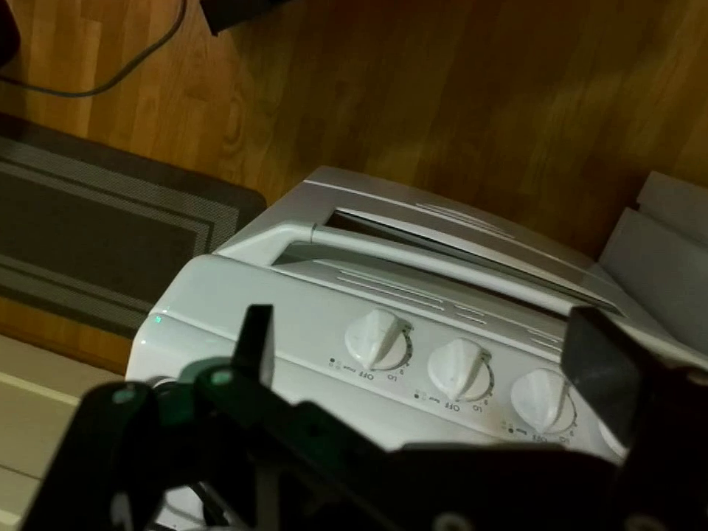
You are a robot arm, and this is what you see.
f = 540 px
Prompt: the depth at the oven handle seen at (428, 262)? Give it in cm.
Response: about 51.3 cm

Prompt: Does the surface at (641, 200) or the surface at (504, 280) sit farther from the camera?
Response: the surface at (641, 200)

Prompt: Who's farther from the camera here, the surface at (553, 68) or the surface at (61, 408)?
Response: the surface at (61, 408)

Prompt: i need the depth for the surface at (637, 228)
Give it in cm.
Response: about 111.5 cm

